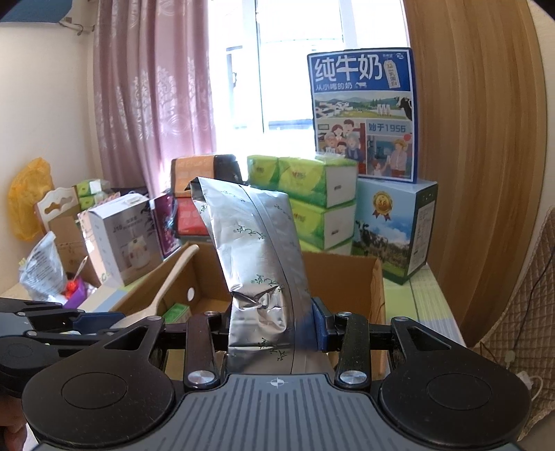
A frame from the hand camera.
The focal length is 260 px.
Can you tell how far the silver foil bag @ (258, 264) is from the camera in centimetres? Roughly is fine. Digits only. 11
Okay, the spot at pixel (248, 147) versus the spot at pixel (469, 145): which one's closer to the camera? spot at pixel (469, 145)
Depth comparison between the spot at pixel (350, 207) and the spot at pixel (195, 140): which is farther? spot at pixel (195, 140)
